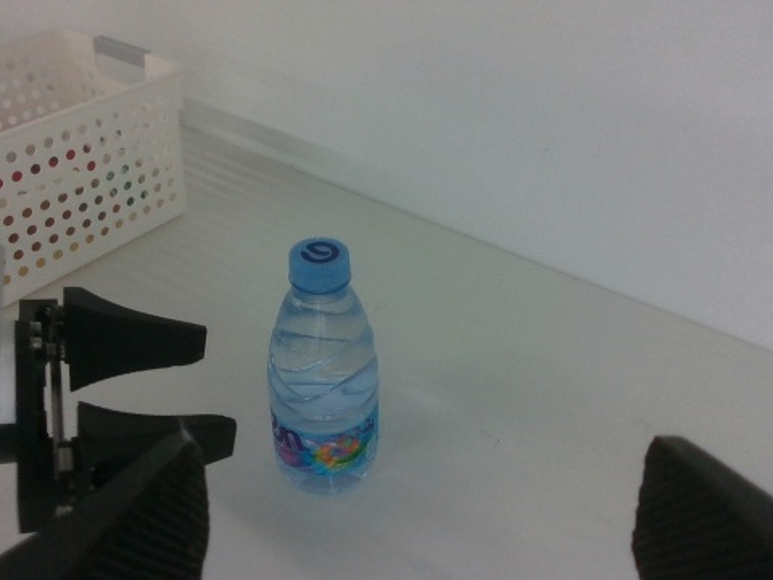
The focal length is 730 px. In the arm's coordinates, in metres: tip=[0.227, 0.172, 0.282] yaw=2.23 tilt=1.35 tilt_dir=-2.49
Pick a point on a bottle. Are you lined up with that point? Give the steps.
Bottle: pixel (321, 369)
Where the gripper would land if lowered vertically: below the image
Error right in the image: about -0.038 m
Error up in the image: about 0.218 m
Image right, in the arm's axes = (cos(yaw), sin(yaw)) = (cos(2.23), sin(2.23)) = (-0.612, 0.790)
Image up, in the arm's axes = (-sin(yaw), cos(yaw)) = (-0.790, -0.612)
Move = error right * image right + error up * image up = -0.038 * (-0.612, 0.790) + 0.218 * (-0.790, -0.612) = (-0.149, -0.163) m
New position = tip + move = (0.227, 0.172) + (-0.149, -0.163) = (0.078, 0.009) m
Distance to move = sqrt((-0.149)^2 + (-0.163)^2) = 0.221 m
Lined up (within 0.02 m)? 0.221 >= 0.02, so no
